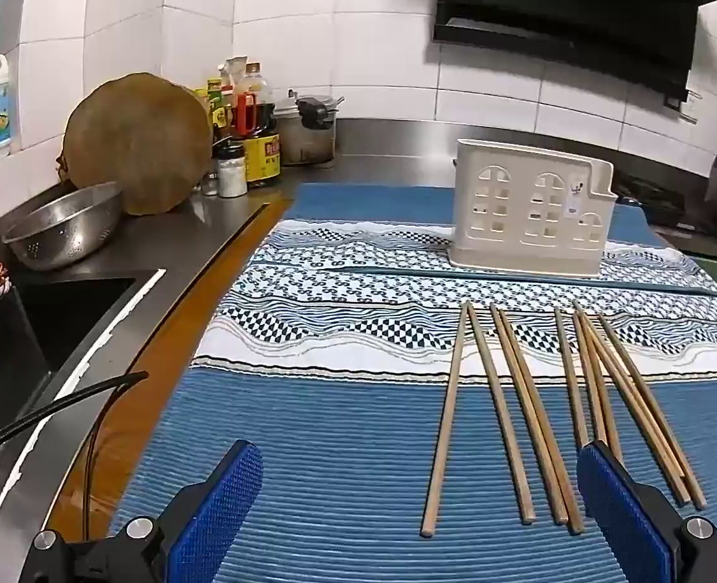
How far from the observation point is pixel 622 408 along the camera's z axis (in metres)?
0.247

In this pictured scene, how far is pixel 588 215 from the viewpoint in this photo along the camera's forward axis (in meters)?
0.389

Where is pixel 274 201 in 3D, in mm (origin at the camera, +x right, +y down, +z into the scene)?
(-168, -177, 750)

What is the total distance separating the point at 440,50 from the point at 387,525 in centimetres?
122.6

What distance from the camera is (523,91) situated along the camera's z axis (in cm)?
105.6

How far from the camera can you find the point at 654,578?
4.4 centimetres

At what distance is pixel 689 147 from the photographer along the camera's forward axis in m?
1.022

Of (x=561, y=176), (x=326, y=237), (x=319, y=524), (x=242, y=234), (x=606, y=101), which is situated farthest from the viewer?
(x=606, y=101)

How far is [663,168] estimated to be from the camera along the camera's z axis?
1.065 meters

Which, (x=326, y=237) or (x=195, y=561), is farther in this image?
(x=326, y=237)

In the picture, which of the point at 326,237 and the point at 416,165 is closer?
the point at 326,237

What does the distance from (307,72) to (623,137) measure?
1.071 metres

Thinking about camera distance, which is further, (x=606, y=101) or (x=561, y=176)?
(x=606, y=101)

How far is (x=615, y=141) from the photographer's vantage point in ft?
3.545

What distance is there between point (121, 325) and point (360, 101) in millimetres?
1000

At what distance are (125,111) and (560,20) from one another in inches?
45.29

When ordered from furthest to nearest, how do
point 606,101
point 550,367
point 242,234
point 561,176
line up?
point 606,101, point 242,234, point 561,176, point 550,367

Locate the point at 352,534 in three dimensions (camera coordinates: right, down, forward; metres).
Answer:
(-0.007, 0.130, 0.184)

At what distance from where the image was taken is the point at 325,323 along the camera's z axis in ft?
1.179

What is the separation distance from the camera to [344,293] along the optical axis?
395mm

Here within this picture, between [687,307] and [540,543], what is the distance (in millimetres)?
394

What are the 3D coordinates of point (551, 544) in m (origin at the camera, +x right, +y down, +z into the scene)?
(0.103, 0.139, 0.164)

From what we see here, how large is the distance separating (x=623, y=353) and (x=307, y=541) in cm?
30.9
